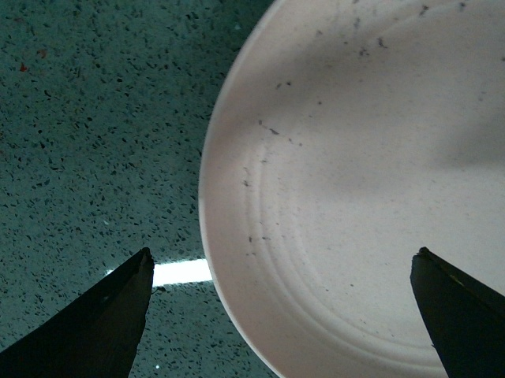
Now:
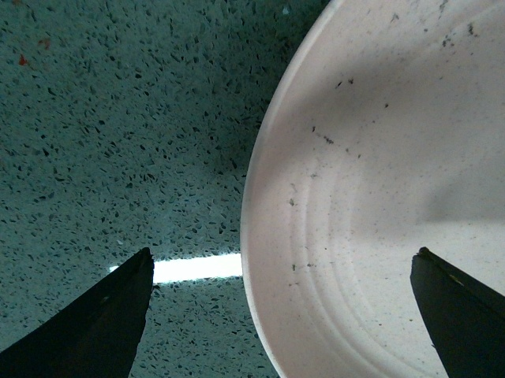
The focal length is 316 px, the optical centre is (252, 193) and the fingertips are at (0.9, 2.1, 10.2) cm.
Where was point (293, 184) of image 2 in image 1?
[245, 168]
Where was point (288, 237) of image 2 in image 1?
[244, 213]
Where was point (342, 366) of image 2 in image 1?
[294, 326]
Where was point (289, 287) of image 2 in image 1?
[247, 256]
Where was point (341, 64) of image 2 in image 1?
[279, 69]
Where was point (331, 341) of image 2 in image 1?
[286, 304]
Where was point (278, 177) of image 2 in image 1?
[231, 162]
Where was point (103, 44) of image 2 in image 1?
[90, 54]
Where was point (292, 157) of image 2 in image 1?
[243, 146]
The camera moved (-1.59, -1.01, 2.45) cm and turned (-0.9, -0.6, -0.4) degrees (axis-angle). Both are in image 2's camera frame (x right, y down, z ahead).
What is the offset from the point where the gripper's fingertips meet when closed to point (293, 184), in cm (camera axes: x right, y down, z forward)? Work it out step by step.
Match in image 1: (245, 168)
Lens distortion: small
Without the rotation = (245, 168) rotated by (0.9, 0.6, 0.4) degrees = (248, 163)
Shift in x = 248 - 293 = -45 px
Pixels from centre = 248 - 252 = -4 px
Depth = (focal length * move right - pixels from centre * move ahead) / shift = (316 * (-1.59) - (-4) * 2.45) / (-45) = (-502.44 - (-9.8)) / (-45) = -492.64 / (-45) = 10.9 cm
Right of the camera = (x - centre x) * depth / focal length = (293 - 252) * 10.9 / 316 = 1.4 cm
Down from the camera = (y - centre y) * depth / focal length = (184 - 193) * 10.9 / 316 = -0.3 cm
From the fingertips = (right, down, depth) - fingertips = (1.4, -0.3, 10.9) - (0.9, 2.1, 10.2) = (0.5, -2.4, 0.7) cm
Between the fingers? no
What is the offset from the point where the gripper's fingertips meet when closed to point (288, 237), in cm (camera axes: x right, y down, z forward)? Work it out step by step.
Match in image 1: (244, 213)
Lens distortion: small
Without the rotation = (244, 213) rotated by (0.9, 0.6, 0.4) degrees = (247, 208)
Shift in x = 247 - 288 = -41 px
Pixels from centre = 247 - 252 = -5 px
Depth = (focal length * move right - pixels from centre * move ahead) / shift = (316 * (-1.59) - (-5) * 2.45) / (-41) = (-502.44 - (-12.25)) / (-41) = -490.19 / (-41) = 12.0 cm
Right of the camera = (x - centre x) * depth / focal length = (288 - 252) * 12.0 / 316 = 1.4 cm
Down from the camera = (y - centre y) * depth / focal length = (237 - 193) * 12.0 / 316 = 1.7 cm
From the fingertips = (right, down, depth) - fingertips = (1.4, 1.7, 12.0) - (0.9, 2.1, 10.2) = (0.5, -0.4, 1.8) cm
Between the fingers? no
